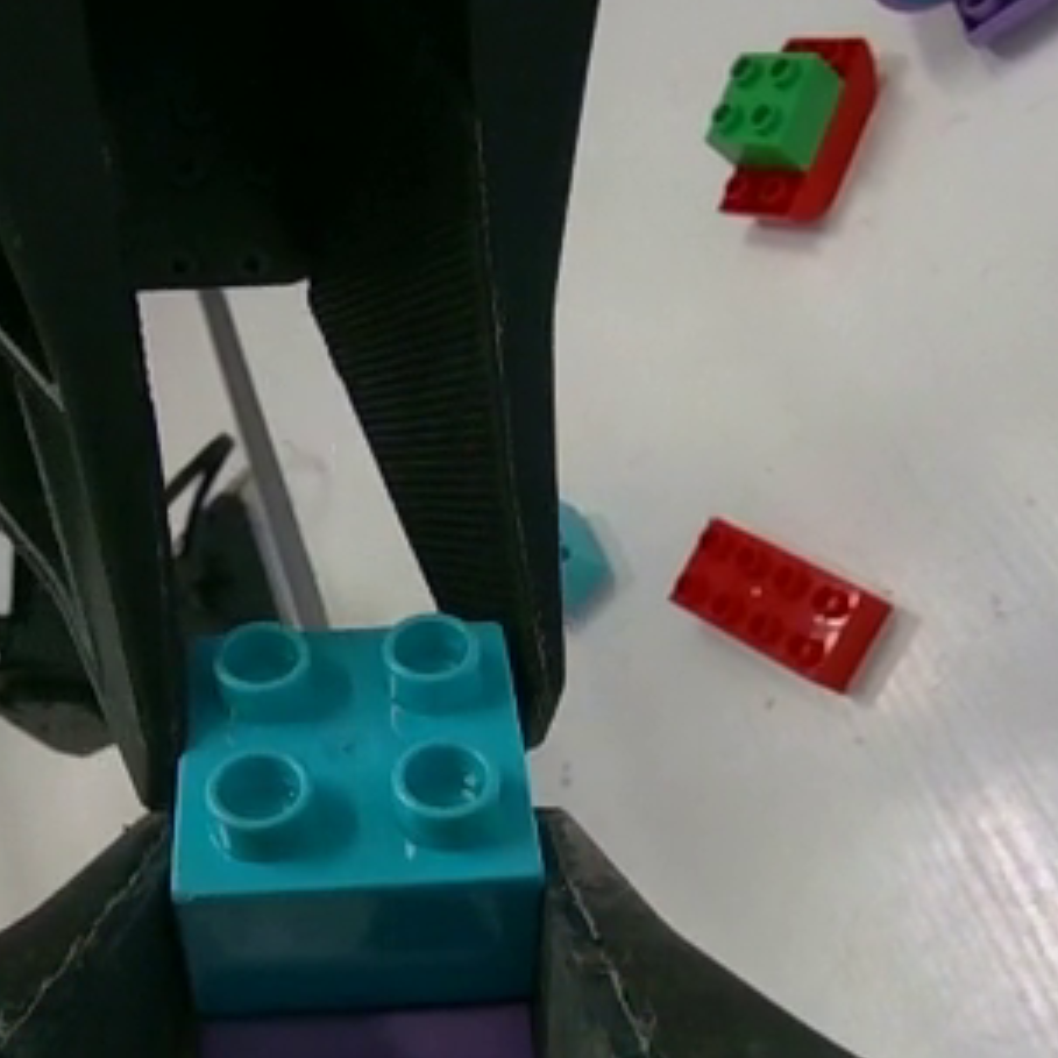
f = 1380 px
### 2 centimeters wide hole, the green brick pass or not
No

